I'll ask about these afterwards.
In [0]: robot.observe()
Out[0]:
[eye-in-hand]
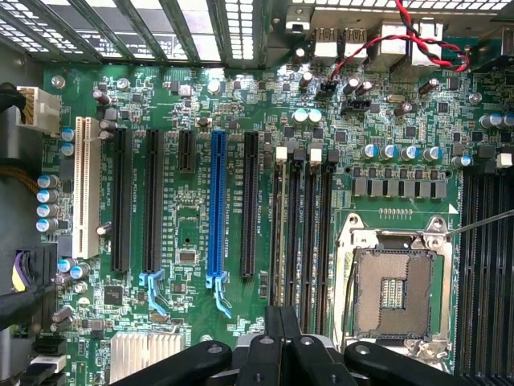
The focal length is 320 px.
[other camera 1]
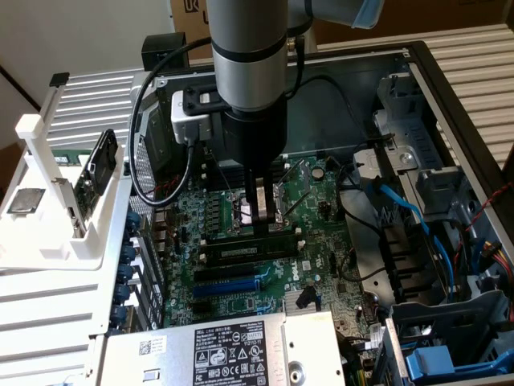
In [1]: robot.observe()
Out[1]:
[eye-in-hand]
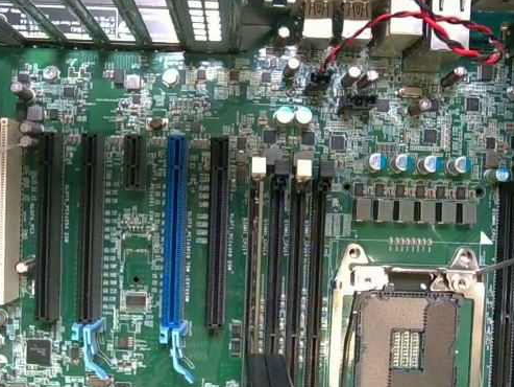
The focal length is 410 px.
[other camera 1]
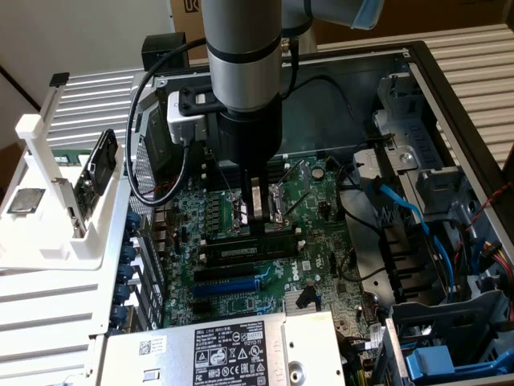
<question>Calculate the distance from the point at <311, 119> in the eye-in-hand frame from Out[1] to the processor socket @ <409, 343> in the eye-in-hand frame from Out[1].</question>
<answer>Around 12.2 cm.</answer>
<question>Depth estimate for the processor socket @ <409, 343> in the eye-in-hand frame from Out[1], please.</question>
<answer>Around 20.6 cm.</answer>
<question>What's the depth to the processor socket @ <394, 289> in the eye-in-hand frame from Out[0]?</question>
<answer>Around 20.7 cm.</answer>
